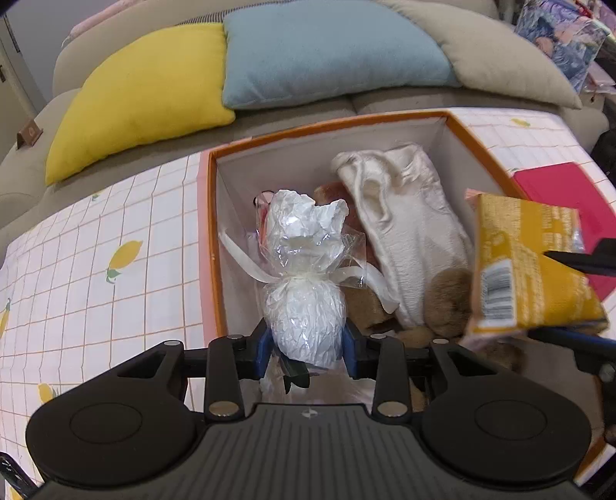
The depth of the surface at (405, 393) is 2.5 inches.
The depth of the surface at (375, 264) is 7.2 inches.
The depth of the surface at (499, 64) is 14.6 inches.
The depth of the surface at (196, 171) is 14.5 inches.
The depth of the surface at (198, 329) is 10.0 inches.
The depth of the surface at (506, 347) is 6.6 inches.
